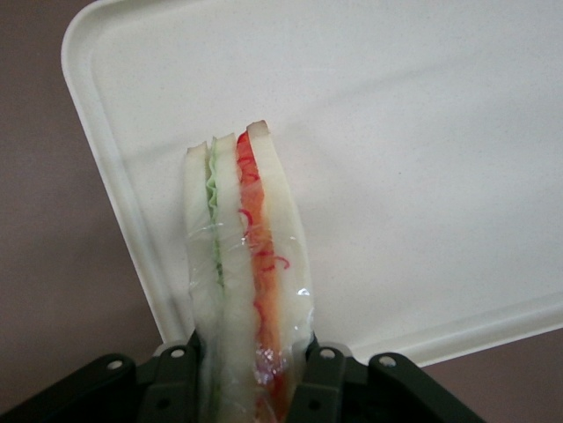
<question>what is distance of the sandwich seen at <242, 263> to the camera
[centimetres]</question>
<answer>14.2</answer>
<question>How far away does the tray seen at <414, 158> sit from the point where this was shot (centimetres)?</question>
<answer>21.6</answer>
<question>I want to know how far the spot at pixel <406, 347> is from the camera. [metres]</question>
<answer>0.238</answer>
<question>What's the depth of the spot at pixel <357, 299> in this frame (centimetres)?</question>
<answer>23.1</answer>
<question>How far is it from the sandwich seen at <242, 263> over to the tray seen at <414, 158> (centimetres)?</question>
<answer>13.7</answer>
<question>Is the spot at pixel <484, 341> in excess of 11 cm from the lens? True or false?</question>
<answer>true</answer>
